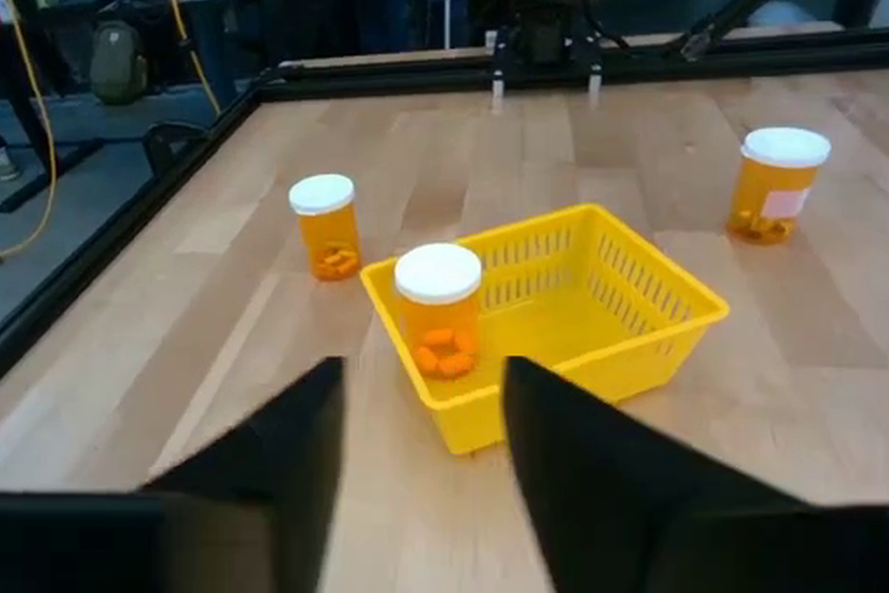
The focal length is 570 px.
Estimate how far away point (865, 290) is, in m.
0.33
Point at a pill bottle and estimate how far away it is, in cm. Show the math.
Pixel: (436, 267)
Endpoints: (438, 245), (438, 377)
Size in the image = 377 - 245 = 132 px
True size: about 7.3 cm
Distance from the camera = focal length * true size / size in the image = 570 * 7.3 / 132 = 31.5 cm
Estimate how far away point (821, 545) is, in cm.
3.8
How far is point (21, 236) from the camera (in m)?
2.56
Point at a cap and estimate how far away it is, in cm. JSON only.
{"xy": [781, 147], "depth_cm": 35.1}
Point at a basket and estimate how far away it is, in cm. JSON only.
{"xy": [595, 307], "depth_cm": 34.5}
